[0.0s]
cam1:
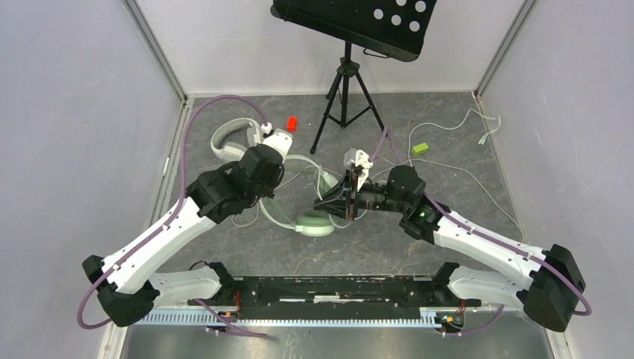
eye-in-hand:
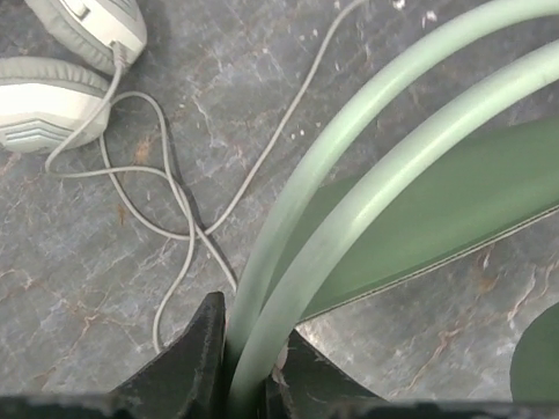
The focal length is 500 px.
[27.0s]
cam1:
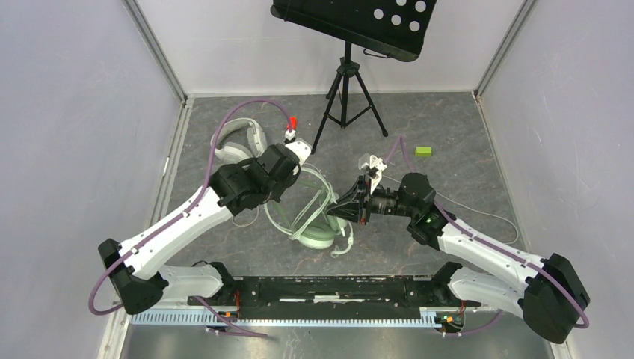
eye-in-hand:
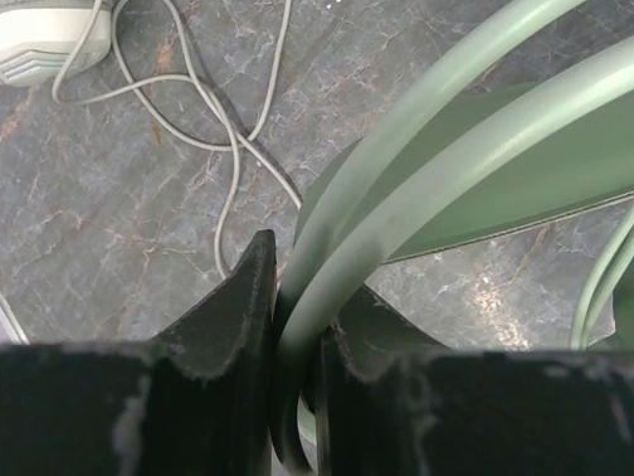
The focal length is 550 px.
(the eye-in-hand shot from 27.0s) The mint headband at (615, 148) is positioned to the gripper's right.
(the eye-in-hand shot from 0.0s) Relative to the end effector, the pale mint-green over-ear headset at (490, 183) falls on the right.
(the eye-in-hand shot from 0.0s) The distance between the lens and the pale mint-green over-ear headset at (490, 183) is 4.2 inches.
